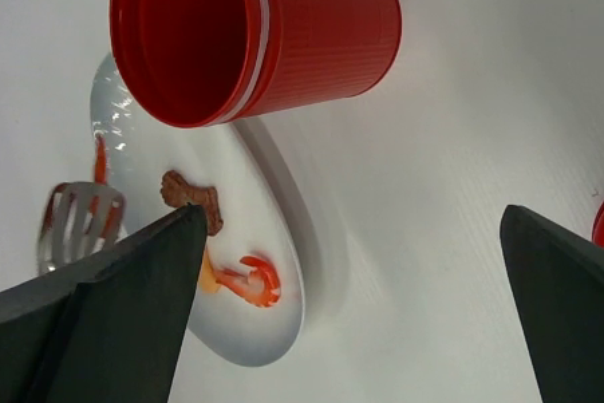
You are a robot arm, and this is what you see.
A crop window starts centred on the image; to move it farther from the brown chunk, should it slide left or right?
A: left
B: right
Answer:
B
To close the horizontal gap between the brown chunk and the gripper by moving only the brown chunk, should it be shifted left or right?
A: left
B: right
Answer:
B
